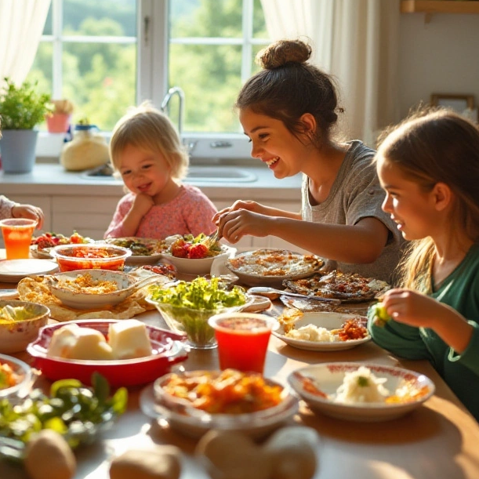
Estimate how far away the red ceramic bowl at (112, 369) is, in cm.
135.9
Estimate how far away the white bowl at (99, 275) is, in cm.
180.7
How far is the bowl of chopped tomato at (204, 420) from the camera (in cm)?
116.9
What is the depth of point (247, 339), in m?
1.396
